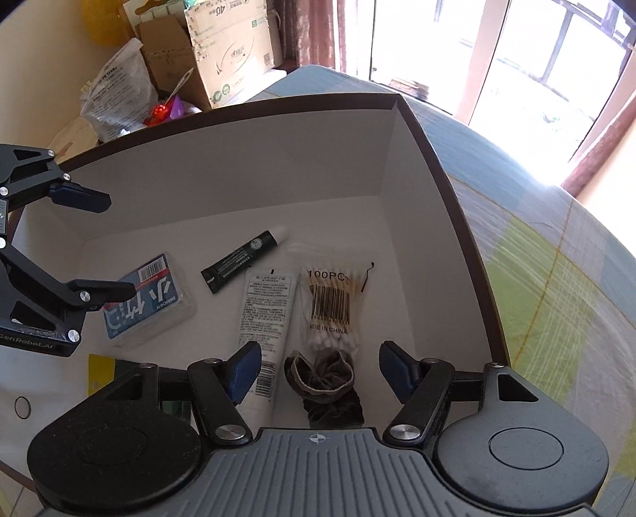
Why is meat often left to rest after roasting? So it keeps its juices
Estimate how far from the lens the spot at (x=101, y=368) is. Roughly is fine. 21 cm
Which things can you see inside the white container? Two tubes, a pack of cotton swabs, a blue-labelled pack, a dark bunched-up fabric item and a partly hidden yellow item
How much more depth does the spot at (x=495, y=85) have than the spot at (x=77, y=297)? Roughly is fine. 91 cm
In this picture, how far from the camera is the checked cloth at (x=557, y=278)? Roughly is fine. 24 cm
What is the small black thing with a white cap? A small tube
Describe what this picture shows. A black robot gripper reaches over a white, dark-rimmed box holding small household items, on a table with a checked cloth near a bright window.
